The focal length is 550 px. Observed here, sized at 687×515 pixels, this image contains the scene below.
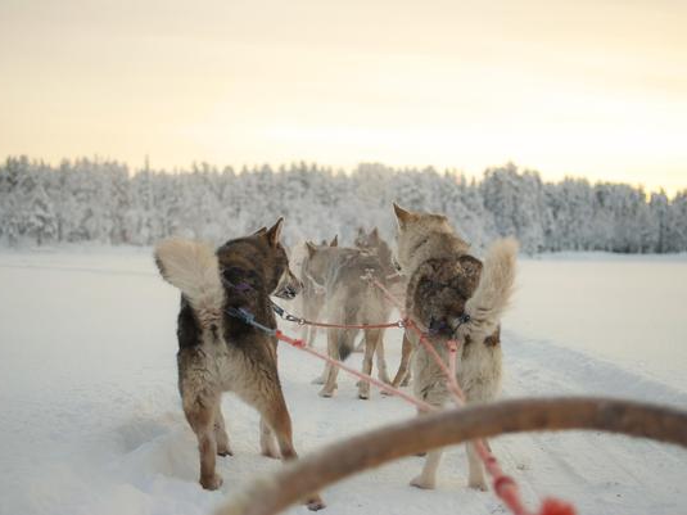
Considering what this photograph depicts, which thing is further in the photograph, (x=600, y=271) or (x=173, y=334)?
(x=600, y=271)

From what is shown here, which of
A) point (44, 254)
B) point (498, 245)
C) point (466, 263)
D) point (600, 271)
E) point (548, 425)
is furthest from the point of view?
point (44, 254)

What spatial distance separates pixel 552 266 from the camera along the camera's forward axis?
61410mm

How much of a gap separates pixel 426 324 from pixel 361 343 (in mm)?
6776

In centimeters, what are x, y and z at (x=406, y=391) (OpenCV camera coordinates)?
(105, 222, 914)

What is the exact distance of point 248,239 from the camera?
594cm

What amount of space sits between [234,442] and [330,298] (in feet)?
12.0

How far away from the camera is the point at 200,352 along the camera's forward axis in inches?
177

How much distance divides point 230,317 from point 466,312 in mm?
2011

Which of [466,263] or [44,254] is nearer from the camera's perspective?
[466,263]

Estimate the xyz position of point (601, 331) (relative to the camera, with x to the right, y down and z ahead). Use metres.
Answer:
(6.60, 1.91, 13.98)

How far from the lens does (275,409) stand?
4471 mm

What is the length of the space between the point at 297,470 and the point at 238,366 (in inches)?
148

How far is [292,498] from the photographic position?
803 mm

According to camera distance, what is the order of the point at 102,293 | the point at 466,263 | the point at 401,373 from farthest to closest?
the point at 102,293 > the point at 401,373 > the point at 466,263

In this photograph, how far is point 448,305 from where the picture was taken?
508 centimetres

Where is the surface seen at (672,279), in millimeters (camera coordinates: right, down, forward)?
(23330, 1557, 38690)

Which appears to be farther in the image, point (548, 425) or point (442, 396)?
point (442, 396)

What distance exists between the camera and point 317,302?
495 inches

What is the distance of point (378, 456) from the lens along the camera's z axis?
865 millimetres

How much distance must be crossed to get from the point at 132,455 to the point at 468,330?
3.25m

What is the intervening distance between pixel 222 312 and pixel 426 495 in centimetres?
243

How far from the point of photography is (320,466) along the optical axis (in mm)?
835
